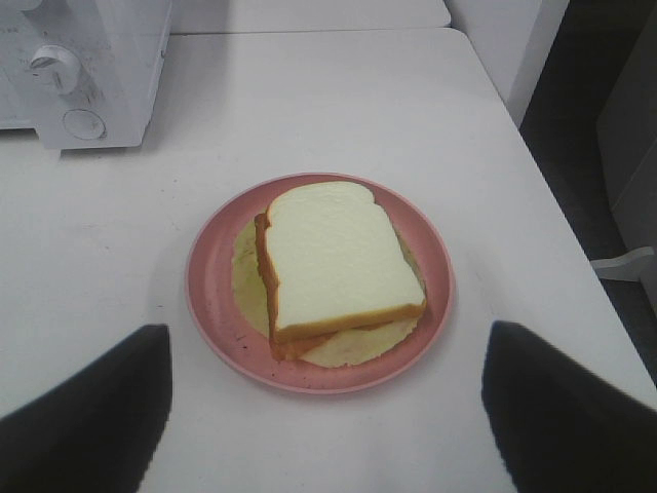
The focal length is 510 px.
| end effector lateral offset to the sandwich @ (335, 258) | 10 millimetres right |
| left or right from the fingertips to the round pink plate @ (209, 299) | left |
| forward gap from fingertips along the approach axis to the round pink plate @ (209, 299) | 251 millimetres |
